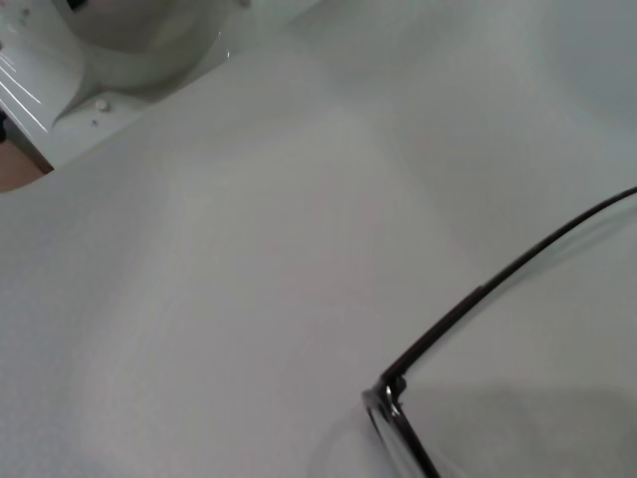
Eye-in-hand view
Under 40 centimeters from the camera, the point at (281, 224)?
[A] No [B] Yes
B
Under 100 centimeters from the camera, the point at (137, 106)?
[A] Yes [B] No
A
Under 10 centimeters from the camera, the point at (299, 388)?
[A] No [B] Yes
A
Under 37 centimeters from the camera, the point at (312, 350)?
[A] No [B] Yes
B
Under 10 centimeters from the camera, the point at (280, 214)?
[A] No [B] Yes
A
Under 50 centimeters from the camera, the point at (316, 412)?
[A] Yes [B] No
A
